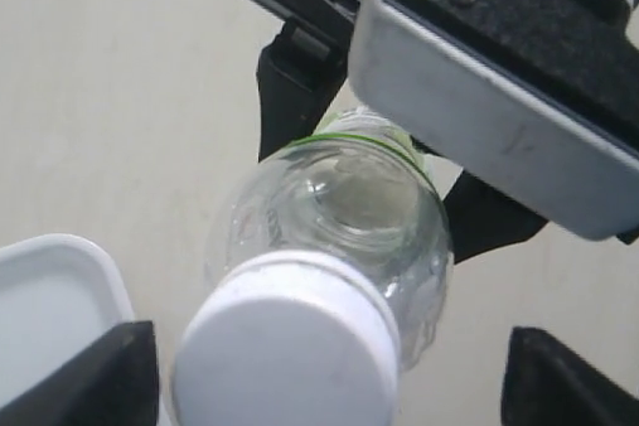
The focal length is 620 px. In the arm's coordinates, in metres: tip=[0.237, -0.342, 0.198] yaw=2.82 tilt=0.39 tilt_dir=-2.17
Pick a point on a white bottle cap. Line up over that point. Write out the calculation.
White bottle cap: at (286, 387)
Spot straight below the gripper: (340, 370)
Offset right in the image ≈ -0.011 m
Offset up in the image ≈ 0.002 m
Image right, in the arm's axes = (cos(yaw), sin(yaw)) = (cos(2.82), sin(2.82)) = (-0.949, 0.316)
Image up, in the arm's axes = (-sin(yaw), cos(yaw)) = (-0.316, -0.949)
Move = offset right * image right + offset up * image up = -0.011 * (-0.949, 0.316) + 0.002 * (-0.316, -0.949) = (0.010, -0.005) m
Target = tip + move = (0.237, -0.342) + (0.010, -0.005) = (0.247, -0.347) m
Distance to move = sqrt(0.010^2 + (-0.005)^2) = 0.011 m
Already lined up (within 0.02 m)? 0.011 < 0.02, so yes
